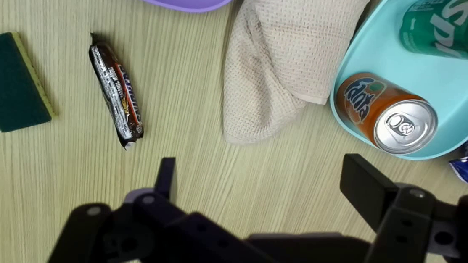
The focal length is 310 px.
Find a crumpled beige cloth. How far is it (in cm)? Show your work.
Position in the image: (287, 57)
Opposite edges: (231, 32), (334, 78)
Apparent size = √((334 - 231)² + (78 - 32)²) = 113 px
Real size ≈ 11.7 cm
Distance from the camera = focal length · real size / apparent size = 310 · 11.7 / 113 = 32.1 cm
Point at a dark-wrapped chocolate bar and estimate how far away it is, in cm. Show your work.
Position in the image: (117, 96)
Opposite edges: (103, 93), (130, 83)
Apparent size = √((130 - 103)² + (93 - 83)²) = 29 px
Real size ≈ 3.4 cm
Distance from the camera = focal length · real size / apparent size = 310 · 3.4 / 29 = 36.3 cm
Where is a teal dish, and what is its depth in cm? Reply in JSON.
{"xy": [413, 78], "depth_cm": 35.9}
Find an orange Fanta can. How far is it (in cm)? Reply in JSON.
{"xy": [388, 111], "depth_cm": 27.1}
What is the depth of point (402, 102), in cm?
26.5
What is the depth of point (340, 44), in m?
0.306
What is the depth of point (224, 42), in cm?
35.5
